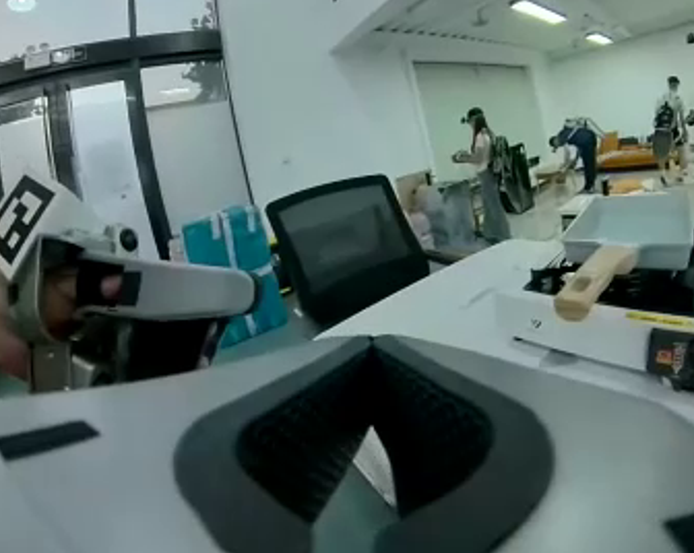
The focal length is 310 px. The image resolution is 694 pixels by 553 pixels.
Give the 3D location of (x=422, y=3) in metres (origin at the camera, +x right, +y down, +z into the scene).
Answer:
(0.766, -2.797, 2.348)

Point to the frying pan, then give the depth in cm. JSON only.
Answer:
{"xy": [645, 219], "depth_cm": 35.0}

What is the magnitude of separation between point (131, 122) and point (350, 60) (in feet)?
8.088

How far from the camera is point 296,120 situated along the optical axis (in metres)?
2.961

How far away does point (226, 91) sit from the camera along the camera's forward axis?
2.766 m

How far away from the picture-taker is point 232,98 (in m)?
2.671

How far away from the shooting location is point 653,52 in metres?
2.656

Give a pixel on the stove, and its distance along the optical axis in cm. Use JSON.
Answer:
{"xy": [604, 337], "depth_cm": 28.3}

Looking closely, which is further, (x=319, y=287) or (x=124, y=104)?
(x=124, y=104)

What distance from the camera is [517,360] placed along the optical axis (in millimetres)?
378

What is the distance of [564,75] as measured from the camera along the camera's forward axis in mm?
4086

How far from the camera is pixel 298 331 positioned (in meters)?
2.225

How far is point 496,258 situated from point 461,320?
26.4 centimetres

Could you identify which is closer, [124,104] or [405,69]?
[124,104]

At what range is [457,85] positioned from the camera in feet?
12.043

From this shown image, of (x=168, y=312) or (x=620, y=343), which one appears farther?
(x=620, y=343)

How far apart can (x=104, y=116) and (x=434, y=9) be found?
12.172ft

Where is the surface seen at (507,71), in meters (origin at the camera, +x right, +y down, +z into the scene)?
(2.681, -3.280, 3.975)

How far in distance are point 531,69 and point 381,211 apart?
17.979 ft
